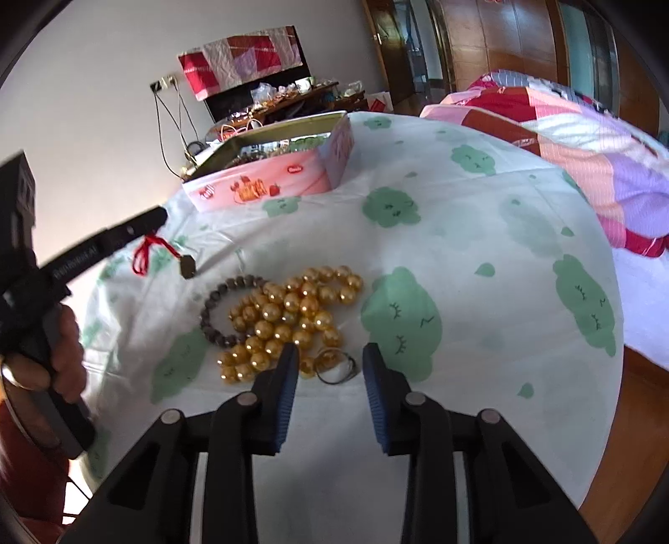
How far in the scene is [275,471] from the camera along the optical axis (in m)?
0.096

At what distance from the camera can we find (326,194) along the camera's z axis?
0.242 meters

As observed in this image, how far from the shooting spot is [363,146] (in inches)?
11.60

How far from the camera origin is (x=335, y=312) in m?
0.148

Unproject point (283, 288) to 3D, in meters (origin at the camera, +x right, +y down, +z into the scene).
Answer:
(-0.025, 0.002, 0.151)

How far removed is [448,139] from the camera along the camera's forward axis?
0.817ft

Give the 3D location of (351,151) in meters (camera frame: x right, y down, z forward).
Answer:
(0.032, -0.170, 0.295)

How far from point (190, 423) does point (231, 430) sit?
16mm

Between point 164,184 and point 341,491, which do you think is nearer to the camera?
point 341,491

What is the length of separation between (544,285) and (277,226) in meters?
0.215

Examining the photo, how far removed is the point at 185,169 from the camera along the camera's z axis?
1263 millimetres

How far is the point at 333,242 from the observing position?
7.53 inches

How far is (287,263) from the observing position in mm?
189

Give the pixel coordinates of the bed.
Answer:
(586,134)

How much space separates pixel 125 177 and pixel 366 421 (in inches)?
64.45

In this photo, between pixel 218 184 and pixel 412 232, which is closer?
pixel 412 232

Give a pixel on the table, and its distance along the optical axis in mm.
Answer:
[480,251], 143 mm

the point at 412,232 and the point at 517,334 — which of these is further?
the point at 412,232

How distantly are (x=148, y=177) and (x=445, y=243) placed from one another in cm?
161.1
